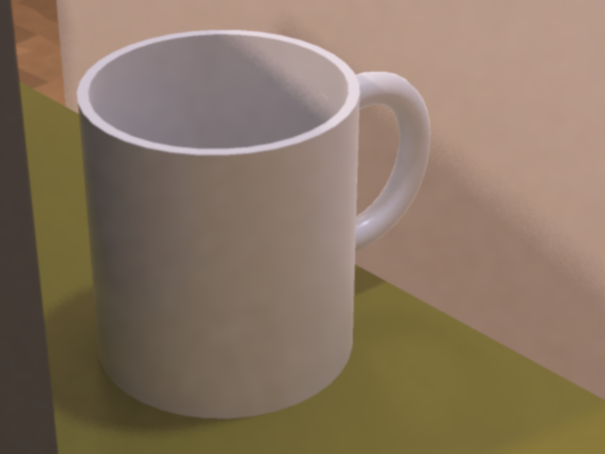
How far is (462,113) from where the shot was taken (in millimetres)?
741

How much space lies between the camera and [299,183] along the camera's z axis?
1.254 ft

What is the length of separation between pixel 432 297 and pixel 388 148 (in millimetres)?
87

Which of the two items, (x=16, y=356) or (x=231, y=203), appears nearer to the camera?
(x=16, y=356)

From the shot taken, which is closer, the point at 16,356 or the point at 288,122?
the point at 16,356

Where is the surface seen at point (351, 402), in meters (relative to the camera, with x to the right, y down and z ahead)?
(0.014, 0.050, 0.421)

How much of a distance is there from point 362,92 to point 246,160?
0.069m

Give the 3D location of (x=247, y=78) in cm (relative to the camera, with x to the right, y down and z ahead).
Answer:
(-1.7, -4.5, 44.0)

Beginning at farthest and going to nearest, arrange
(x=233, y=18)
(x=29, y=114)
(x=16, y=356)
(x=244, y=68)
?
(x=233, y=18) → (x=29, y=114) → (x=244, y=68) → (x=16, y=356)

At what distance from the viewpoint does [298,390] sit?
0.417 m

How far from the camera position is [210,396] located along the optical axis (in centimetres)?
41.0

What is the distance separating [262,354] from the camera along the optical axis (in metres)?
0.405

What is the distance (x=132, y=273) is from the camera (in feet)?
1.304

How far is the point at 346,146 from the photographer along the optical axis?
1.290 ft

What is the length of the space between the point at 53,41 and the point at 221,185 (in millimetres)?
2194

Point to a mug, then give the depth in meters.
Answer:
[233, 227], 0.382 meters

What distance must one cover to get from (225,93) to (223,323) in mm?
81

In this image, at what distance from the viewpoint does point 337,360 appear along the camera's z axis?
0.428 m
